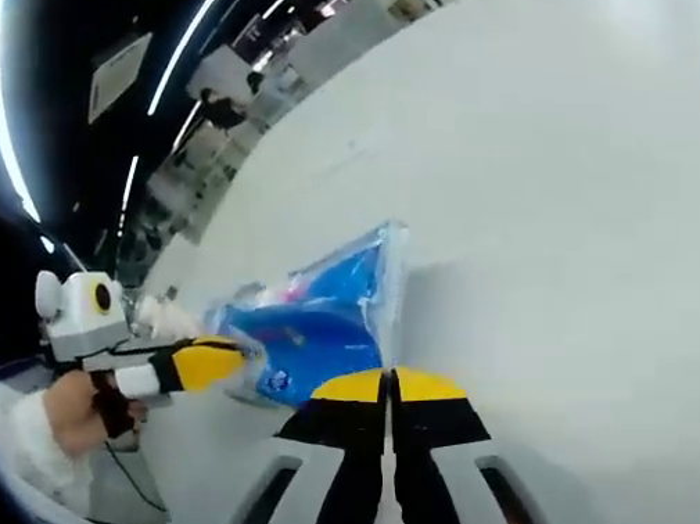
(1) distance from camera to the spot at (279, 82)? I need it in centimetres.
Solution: approximately 271.2 cm
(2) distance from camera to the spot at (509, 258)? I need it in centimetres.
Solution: approximately 14.3 cm
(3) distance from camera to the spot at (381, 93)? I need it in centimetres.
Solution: approximately 40.5 cm
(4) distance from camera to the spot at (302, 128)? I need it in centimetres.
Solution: approximately 64.4 cm
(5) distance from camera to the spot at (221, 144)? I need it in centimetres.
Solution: approximately 412.5 cm
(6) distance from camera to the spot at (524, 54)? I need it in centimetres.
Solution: approximately 20.9 cm
